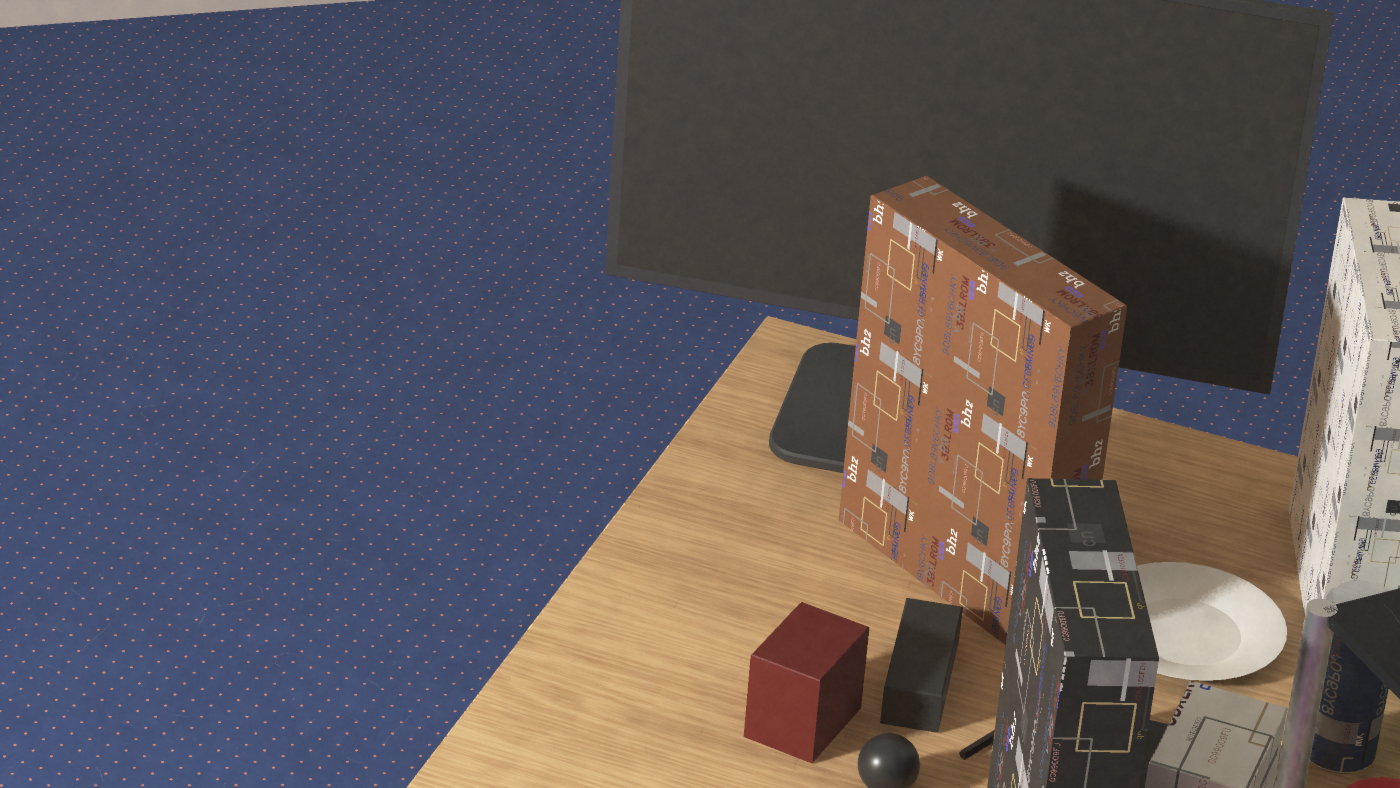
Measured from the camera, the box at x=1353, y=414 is 278cm away.
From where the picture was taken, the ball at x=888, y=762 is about 270cm away.
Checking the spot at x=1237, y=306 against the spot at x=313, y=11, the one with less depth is the spot at x=1237, y=306.
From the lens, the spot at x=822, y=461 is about 305cm away.
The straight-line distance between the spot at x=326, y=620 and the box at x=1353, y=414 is 141cm.
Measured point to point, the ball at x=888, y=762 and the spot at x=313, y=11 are 246cm apart.
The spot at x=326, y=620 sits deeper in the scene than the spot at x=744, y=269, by 84cm.
